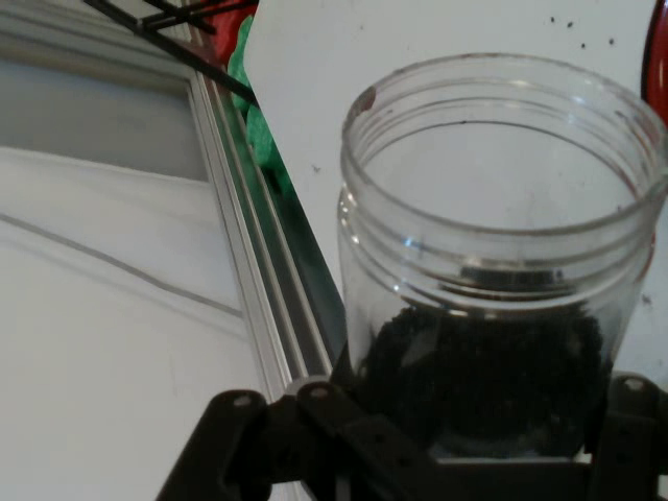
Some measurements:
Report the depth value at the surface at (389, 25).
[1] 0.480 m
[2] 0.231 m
1
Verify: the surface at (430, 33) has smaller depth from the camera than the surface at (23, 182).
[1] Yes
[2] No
1
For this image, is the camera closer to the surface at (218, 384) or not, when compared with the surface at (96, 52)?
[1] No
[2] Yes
2
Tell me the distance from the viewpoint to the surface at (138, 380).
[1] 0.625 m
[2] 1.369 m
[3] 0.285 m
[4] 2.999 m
1
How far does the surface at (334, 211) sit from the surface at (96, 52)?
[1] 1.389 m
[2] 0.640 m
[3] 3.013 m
2
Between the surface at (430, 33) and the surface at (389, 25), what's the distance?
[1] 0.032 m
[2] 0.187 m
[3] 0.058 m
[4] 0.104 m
3
